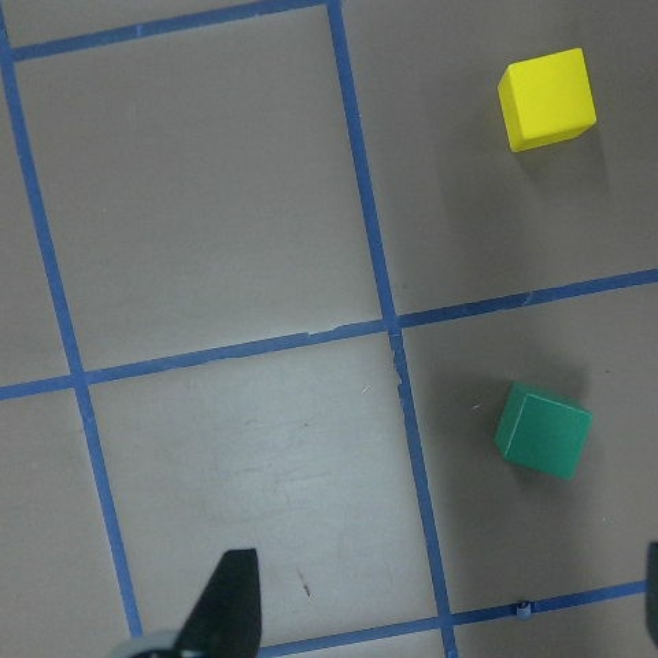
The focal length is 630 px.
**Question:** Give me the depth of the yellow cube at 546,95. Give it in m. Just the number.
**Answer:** 0.413

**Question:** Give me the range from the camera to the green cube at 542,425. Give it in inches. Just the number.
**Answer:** 17.0

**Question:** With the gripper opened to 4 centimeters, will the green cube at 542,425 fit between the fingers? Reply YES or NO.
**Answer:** NO

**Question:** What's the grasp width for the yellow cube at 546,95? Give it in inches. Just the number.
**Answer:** 2.3

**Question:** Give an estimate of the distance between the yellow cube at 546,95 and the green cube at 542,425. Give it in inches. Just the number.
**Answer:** 8.6

